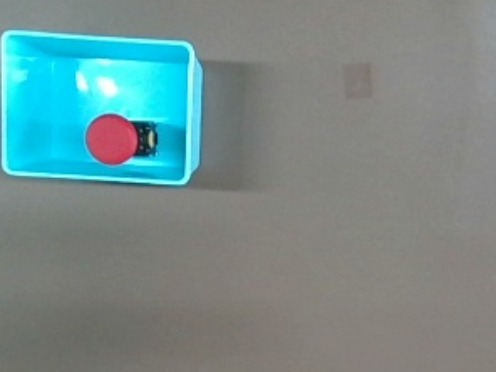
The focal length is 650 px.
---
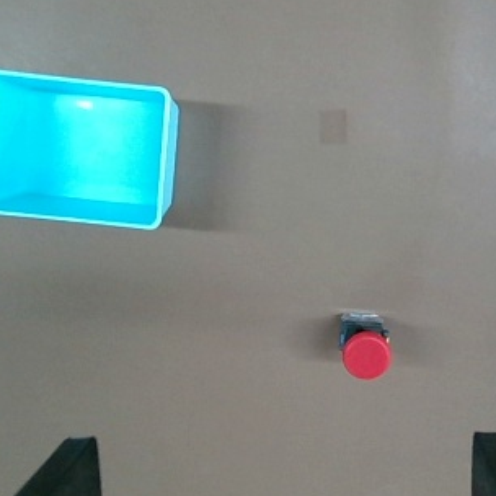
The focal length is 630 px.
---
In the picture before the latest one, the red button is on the left.
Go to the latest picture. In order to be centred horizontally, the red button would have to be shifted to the left.
